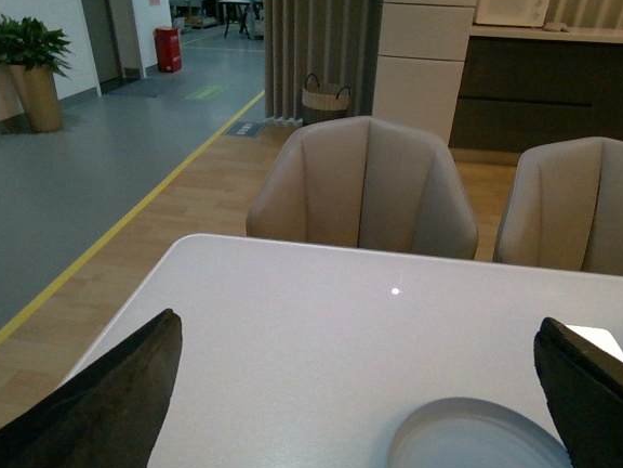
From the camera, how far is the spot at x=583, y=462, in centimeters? 8.2 cm
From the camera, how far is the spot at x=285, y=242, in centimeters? 85.4 cm
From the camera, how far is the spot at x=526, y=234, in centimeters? 83.6 cm
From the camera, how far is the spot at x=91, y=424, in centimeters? 6.7 cm
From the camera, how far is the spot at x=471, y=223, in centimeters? 84.7 cm
